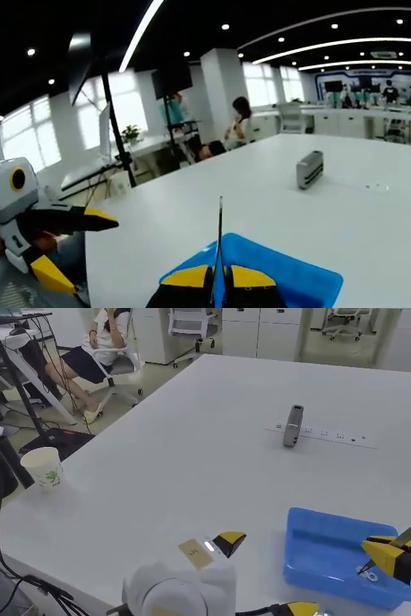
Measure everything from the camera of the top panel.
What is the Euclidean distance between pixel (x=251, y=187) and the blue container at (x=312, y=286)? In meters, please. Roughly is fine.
Roughly 0.35 meters.
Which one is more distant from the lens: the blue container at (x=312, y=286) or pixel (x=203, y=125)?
Pixel (x=203, y=125).
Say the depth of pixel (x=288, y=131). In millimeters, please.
Roughly 2843 millimeters.
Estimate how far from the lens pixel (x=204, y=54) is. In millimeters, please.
Roughly 4577 millimeters.
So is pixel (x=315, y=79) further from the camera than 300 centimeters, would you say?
Yes.
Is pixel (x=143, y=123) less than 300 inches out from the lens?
Yes.
